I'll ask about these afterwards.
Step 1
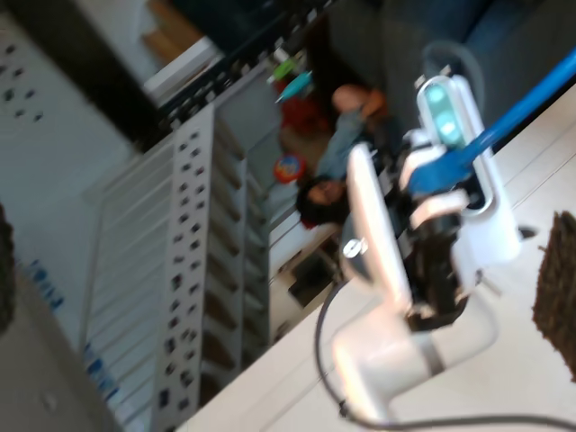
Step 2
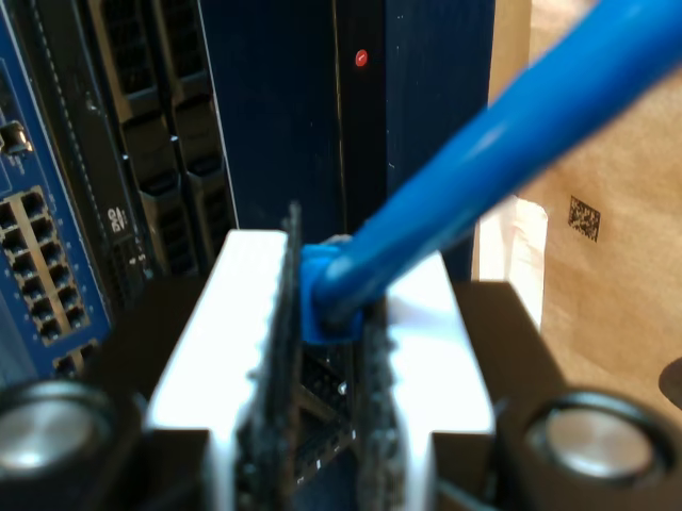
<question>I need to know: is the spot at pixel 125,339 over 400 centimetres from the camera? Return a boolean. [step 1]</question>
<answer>False</answer>
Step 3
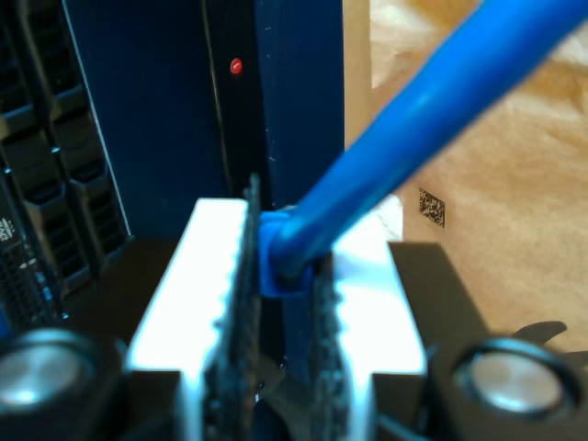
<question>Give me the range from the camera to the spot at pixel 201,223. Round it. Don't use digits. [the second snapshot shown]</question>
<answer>Thirty-eight centimetres.</answer>
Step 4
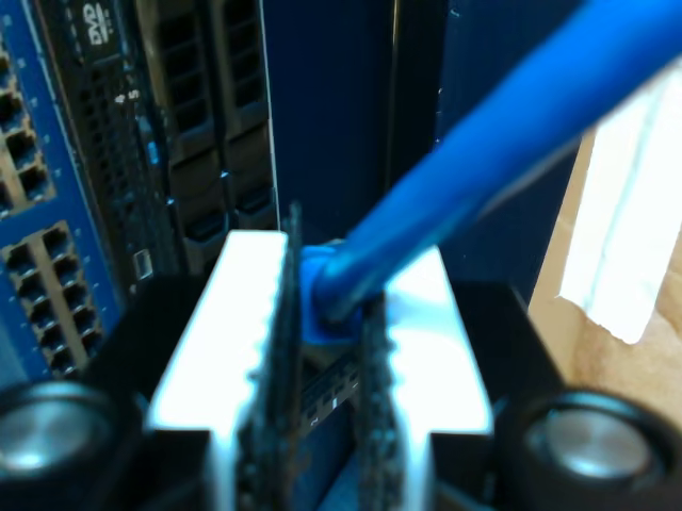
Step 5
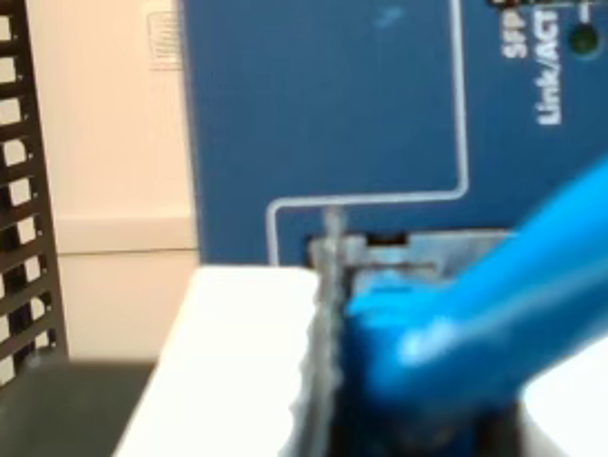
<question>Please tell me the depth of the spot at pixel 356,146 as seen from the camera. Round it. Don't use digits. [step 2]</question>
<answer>Forty-six centimetres.</answer>
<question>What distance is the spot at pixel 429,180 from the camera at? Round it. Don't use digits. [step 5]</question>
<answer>Eleven centimetres.</answer>
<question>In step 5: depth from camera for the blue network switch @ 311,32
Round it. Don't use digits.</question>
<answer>Eleven centimetres.</answer>
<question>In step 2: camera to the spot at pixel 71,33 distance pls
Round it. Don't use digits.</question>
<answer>Twenty-nine centimetres.</answer>
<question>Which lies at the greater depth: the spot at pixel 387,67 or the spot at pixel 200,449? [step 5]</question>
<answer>The spot at pixel 387,67.</answer>
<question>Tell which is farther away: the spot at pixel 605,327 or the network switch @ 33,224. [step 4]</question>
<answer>The spot at pixel 605,327.</answer>
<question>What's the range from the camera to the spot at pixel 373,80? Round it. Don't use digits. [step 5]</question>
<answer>Eleven centimetres.</answer>
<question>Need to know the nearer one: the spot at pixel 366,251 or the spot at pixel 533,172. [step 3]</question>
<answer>The spot at pixel 366,251.</answer>
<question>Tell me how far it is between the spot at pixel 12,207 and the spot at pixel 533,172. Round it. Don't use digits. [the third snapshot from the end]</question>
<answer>Twenty-eight centimetres.</answer>
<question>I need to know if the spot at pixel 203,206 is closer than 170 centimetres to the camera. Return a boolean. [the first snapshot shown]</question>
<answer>False</answer>
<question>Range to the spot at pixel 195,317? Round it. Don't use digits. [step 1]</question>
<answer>Three hundred eighteen centimetres.</answer>
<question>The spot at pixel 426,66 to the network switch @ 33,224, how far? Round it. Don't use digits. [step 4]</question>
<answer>Twenty-four centimetres.</answer>
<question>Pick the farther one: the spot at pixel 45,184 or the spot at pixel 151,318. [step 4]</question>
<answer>The spot at pixel 45,184.</answer>
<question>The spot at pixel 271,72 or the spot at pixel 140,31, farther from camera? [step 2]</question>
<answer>The spot at pixel 271,72.</answer>
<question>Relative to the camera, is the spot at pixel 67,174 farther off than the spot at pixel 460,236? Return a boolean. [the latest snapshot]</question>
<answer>True</answer>
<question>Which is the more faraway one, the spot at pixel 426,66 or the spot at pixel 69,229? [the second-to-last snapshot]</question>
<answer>The spot at pixel 426,66.</answer>
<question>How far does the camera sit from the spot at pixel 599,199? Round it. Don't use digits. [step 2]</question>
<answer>Thirty-two centimetres.</answer>
